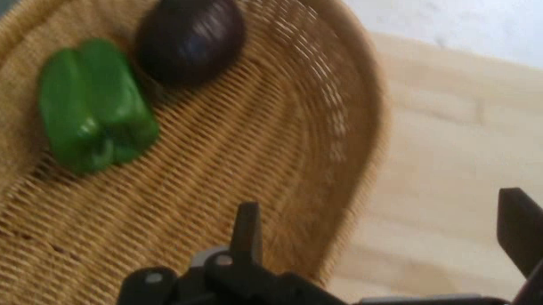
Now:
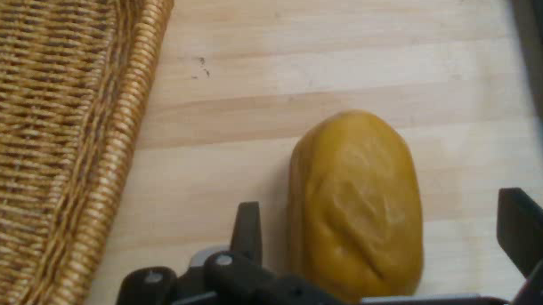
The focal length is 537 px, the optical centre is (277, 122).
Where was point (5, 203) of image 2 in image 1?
hidden
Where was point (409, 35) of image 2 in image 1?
hidden
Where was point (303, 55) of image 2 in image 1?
[430, 234]
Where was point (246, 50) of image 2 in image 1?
[389, 216]
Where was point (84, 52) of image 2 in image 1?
[277, 183]
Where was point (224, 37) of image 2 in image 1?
[376, 201]
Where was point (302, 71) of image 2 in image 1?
[426, 247]
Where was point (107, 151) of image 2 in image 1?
hidden
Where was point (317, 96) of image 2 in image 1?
[433, 271]
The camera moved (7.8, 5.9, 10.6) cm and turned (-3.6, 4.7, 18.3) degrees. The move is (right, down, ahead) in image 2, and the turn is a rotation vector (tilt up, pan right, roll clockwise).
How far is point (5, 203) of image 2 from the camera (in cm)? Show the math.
Same point in image 1: hidden, so can't triangulate
Estimated depth: about 24.5 cm
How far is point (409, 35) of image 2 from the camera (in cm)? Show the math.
Same point in image 1: hidden, so can't triangulate
Estimated depth: about 29.3 cm
